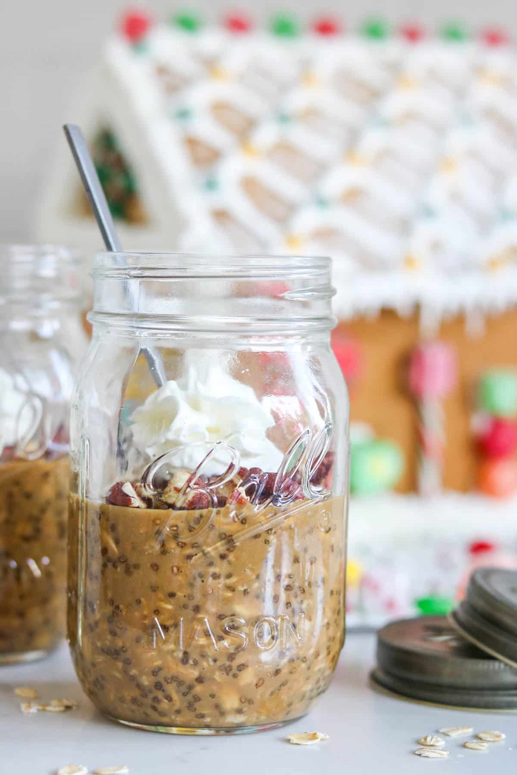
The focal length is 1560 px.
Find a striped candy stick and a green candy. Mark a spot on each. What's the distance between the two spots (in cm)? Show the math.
Striped candy stick: at (430, 409), depth ≈ 75.3 cm
Green candy: at (374, 466), depth ≈ 72.5 cm
Gap across the image ≈ 3.9 cm
Depth gap = 75.3 − 72.5 = 2.8 cm
Straight-line distance = √(gap across the image² + depth gap²) = √(3.9² + 2.8²) = 4.8 cm
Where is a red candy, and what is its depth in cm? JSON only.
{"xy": [347, 356], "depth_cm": 72.0}
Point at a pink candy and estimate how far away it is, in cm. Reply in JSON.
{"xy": [432, 370], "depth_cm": 73.2}
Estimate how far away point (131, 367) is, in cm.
41.4
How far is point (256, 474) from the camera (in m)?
0.405
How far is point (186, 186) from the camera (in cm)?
66.7
